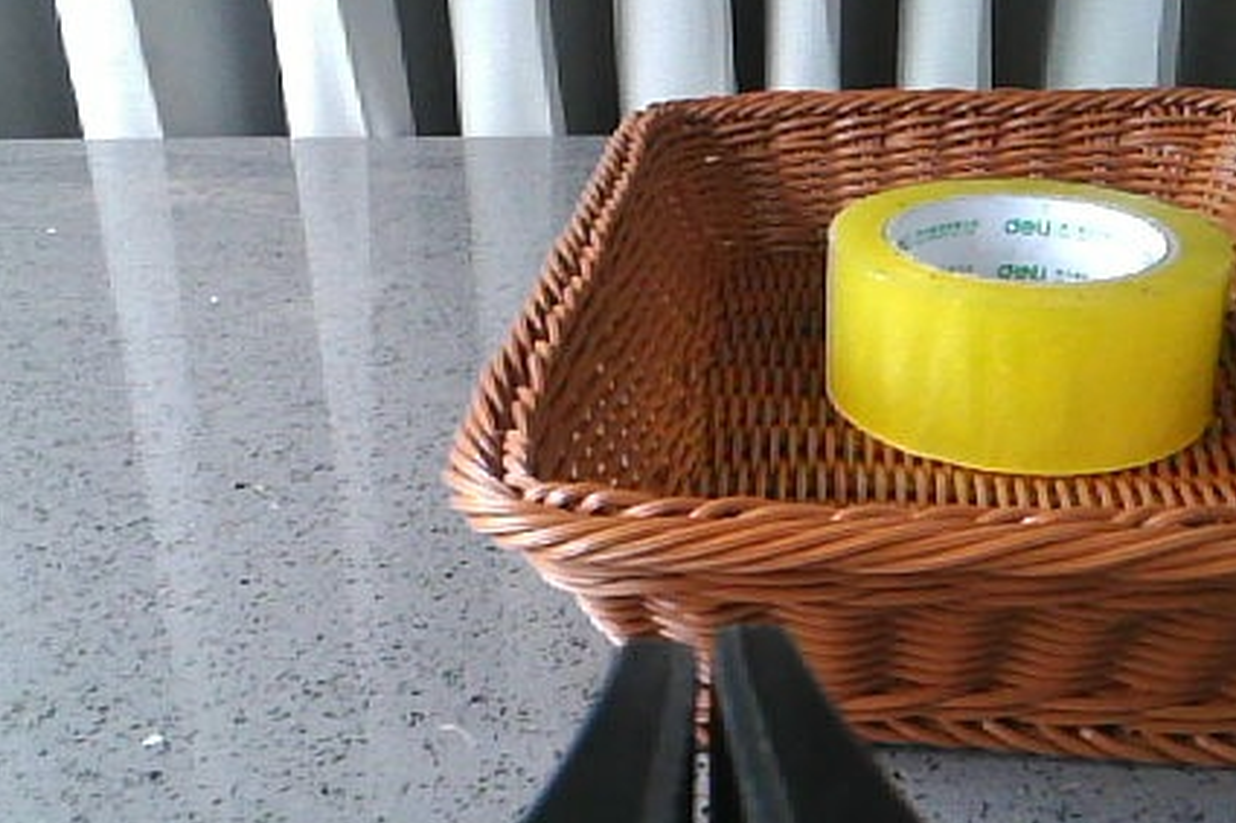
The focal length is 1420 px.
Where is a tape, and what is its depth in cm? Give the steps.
Position in the image: (1028, 327)
Endpoints: (828, 316), (1220, 336)
Apparent size = sqrt((1220 - 828)^2 + (336 - 316)^2) = 393 px
True size: about 10.7 cm
Depth = focal length * true size / apparent size = 1420 * 10.7 / 393 = 38.7 cm
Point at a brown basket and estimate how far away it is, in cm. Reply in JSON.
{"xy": [658, 376], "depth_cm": 40.2}
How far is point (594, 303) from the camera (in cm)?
37.2
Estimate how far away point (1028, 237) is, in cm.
44.6
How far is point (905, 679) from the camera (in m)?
0.279
